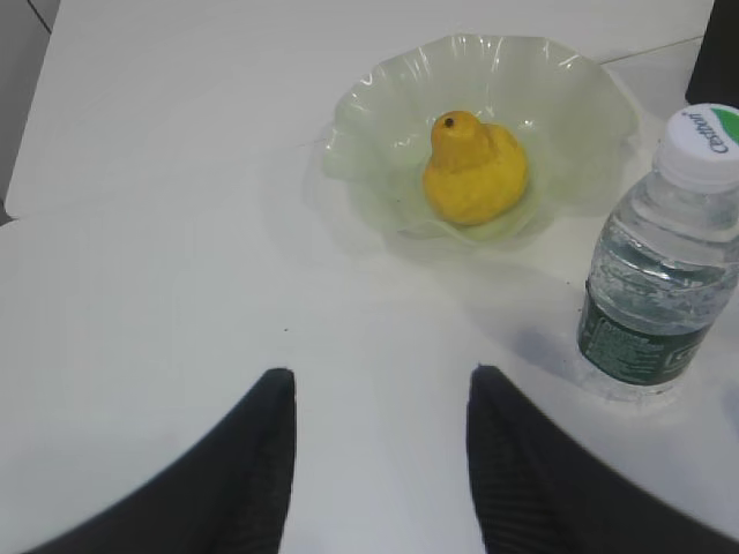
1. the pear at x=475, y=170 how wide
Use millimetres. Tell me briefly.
A grasp on the pear at x=475, y=170 requires a jaw opening of about 69 mm.
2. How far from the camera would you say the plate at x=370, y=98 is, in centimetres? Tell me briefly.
The depth of the plate at x=370, y=98 is 46.4 cm.
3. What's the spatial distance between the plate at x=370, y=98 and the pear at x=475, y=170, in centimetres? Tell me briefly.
The estimated distance from the pear at x=475, y=170 to the plate at x=370, y=98 is 13.0 cm.
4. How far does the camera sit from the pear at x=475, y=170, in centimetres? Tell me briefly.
In camera coordinates, the pear at x=475, y=170 has a depth of 38.1 cm.
